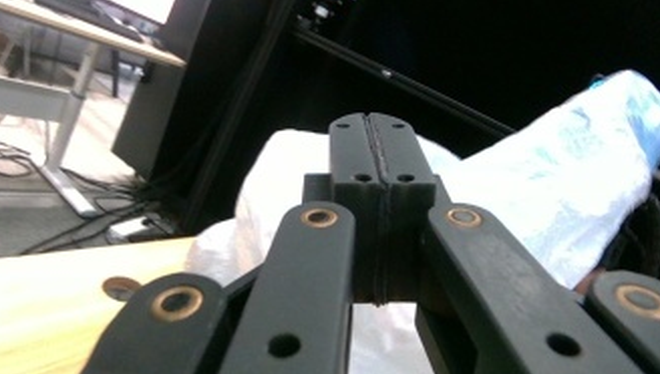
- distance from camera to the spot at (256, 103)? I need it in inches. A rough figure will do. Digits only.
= 63
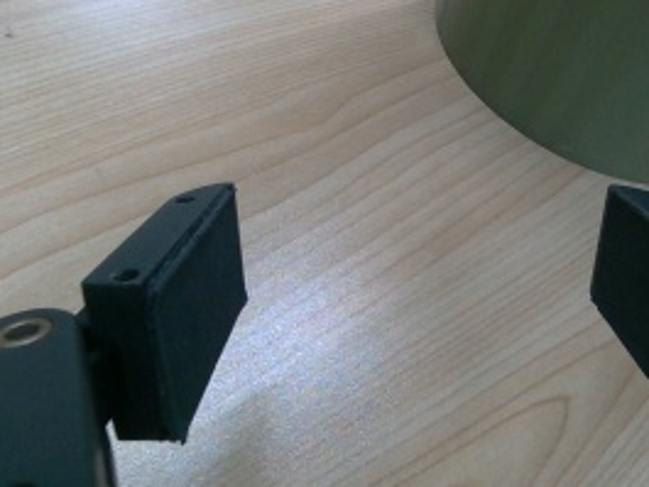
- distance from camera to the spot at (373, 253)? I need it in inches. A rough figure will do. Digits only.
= 7
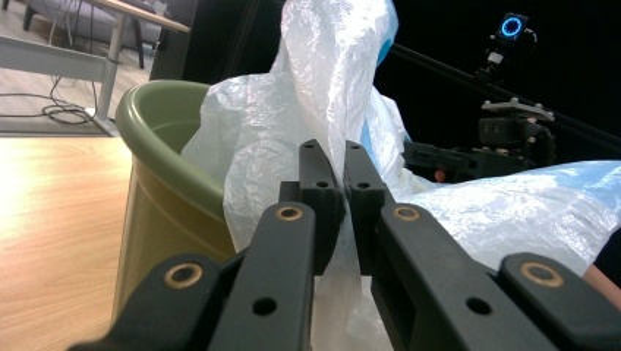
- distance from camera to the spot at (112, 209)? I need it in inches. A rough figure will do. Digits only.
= 15
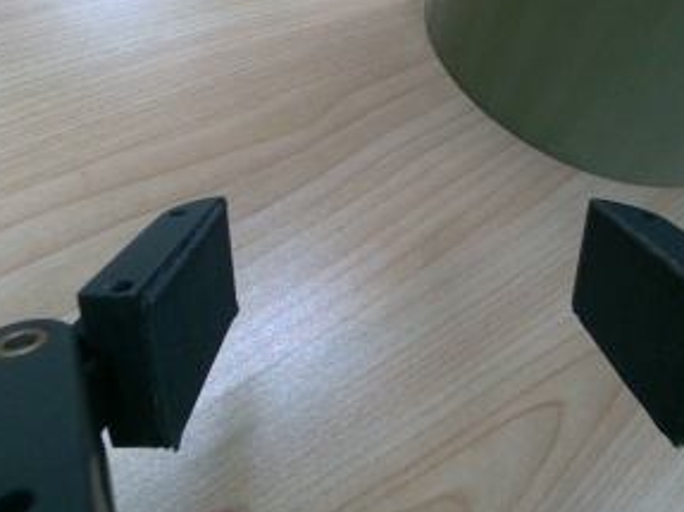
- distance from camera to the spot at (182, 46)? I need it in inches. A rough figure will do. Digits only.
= 8
